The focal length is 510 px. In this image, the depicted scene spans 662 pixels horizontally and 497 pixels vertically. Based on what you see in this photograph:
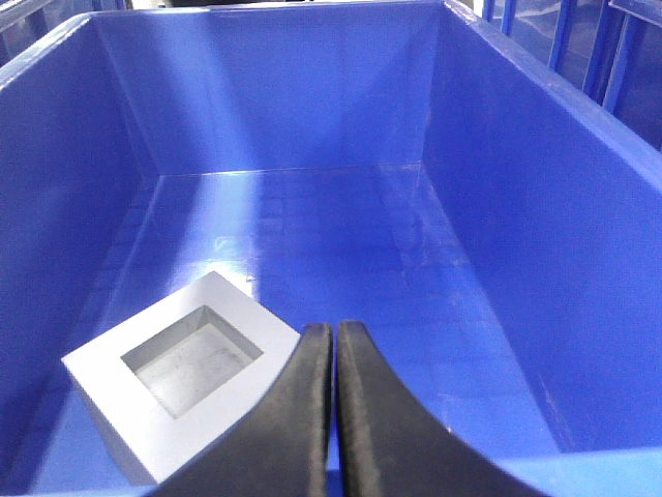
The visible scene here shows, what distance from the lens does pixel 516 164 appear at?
32.8 centimetres

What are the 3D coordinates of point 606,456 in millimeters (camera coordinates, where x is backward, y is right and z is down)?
(-115, 61, 50)

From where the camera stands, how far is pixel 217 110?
0.521 m

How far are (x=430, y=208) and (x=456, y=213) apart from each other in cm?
4.3

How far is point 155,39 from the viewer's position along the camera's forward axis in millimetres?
478

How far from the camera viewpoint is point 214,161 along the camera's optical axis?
555 millimetres

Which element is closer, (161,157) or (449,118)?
(449,118)

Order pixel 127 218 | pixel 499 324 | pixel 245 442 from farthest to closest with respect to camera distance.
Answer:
pixel 127 218 > pixel 499 324 > pixel 245 442

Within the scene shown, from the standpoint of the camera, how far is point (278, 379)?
0.294ft

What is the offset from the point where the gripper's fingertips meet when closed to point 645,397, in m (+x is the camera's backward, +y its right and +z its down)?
(-0.095, 0.130, 0.038)

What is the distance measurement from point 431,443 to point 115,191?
1.538 ft

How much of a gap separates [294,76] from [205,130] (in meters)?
0.110

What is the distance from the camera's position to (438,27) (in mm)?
487

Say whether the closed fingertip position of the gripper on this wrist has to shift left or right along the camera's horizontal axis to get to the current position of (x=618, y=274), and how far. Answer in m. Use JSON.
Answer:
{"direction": "right", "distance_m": 0.127}

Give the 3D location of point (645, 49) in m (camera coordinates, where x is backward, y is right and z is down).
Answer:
(-0.473, 0.288, -0.170)

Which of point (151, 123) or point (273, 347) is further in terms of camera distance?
point (151, 123)

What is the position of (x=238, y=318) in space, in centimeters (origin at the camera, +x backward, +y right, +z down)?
(-27.2, -5.0, 4.5)

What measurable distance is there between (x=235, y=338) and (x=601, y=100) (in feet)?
1.658

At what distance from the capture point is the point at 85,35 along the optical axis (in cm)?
44.3

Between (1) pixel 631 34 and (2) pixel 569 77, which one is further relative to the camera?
(2) pixel 569 77

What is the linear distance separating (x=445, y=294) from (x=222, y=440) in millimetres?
339

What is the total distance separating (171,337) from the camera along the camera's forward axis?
0.270 m

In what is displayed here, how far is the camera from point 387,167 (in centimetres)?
56.4

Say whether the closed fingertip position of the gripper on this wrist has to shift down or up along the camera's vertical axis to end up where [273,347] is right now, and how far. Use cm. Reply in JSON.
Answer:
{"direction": "down", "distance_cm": 2.6}

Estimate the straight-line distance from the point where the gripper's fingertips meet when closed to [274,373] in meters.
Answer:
0.128

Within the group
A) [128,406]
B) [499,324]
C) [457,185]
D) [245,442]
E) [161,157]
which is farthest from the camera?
[161,157]
